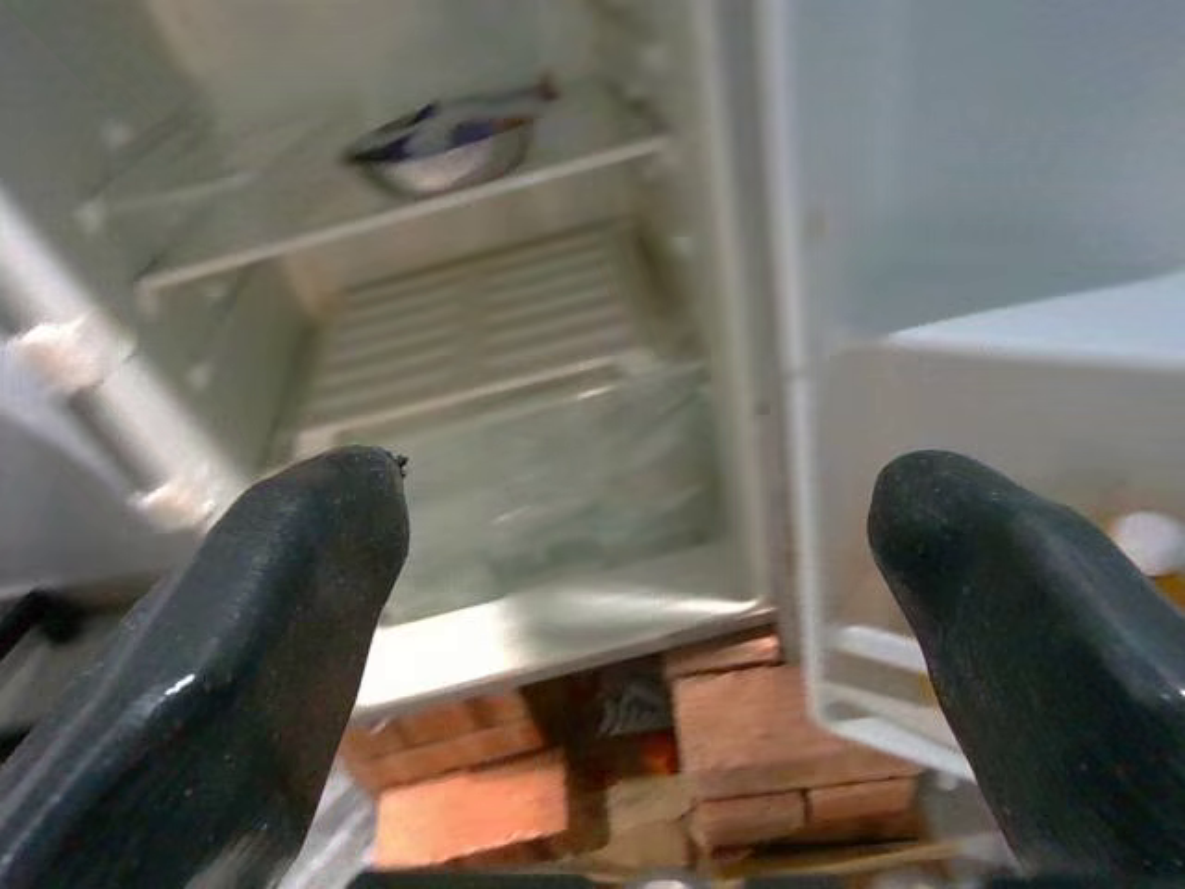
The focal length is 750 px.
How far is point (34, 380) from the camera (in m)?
0.45
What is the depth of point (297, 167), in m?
0.53
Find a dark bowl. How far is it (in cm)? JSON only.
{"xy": [441, 149], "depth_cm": 49.7}
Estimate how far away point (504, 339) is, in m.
0.66
